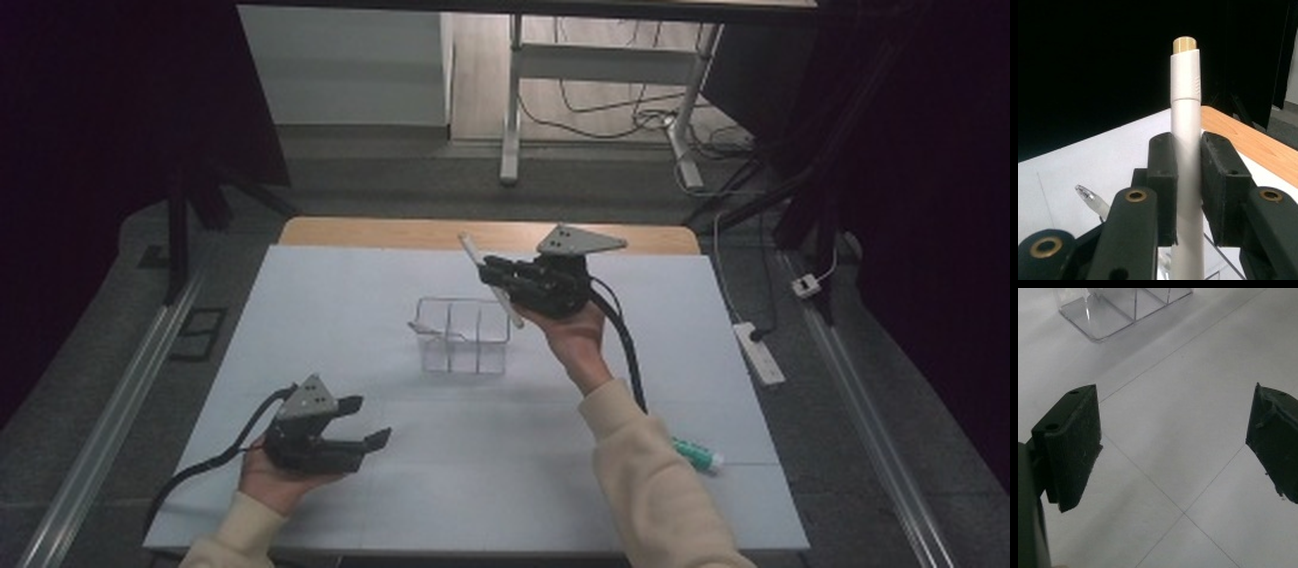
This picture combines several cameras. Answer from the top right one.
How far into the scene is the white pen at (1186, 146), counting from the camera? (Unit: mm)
92
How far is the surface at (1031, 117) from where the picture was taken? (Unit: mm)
759
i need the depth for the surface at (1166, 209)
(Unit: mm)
74
